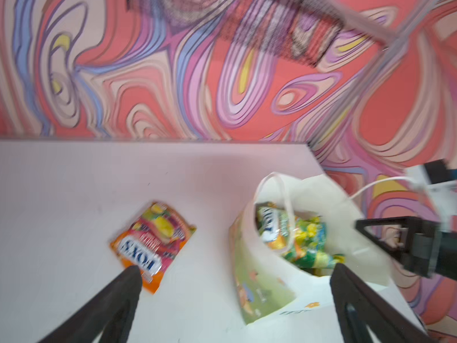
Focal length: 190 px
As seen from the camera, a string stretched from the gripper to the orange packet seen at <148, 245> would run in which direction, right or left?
left
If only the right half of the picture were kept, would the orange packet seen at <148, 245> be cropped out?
yes
